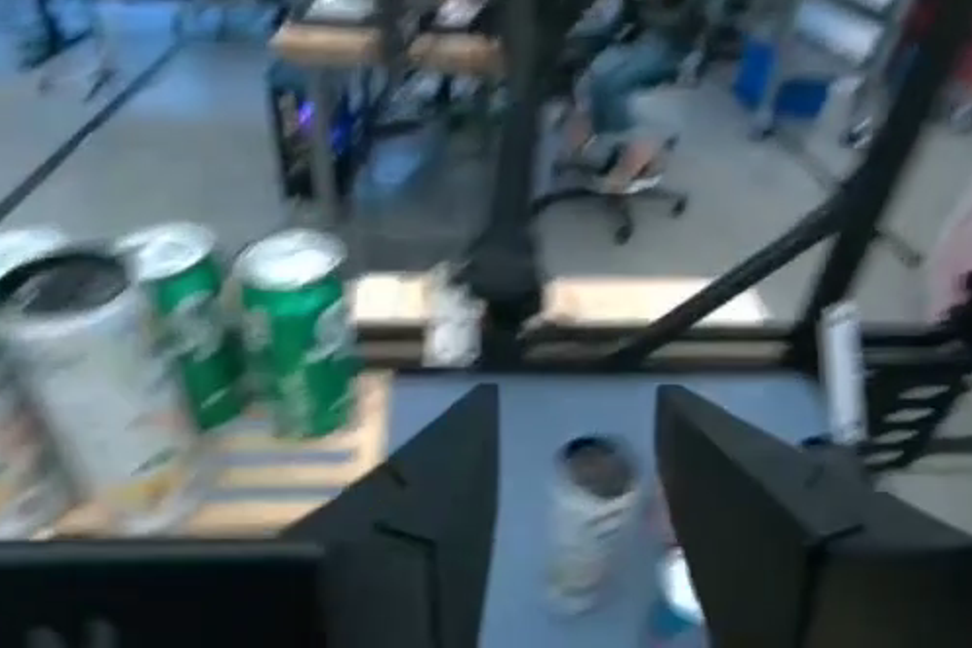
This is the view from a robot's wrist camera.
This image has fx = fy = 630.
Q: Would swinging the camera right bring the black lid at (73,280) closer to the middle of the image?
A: no
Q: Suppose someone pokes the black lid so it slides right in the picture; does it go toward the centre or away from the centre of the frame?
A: toward the centre
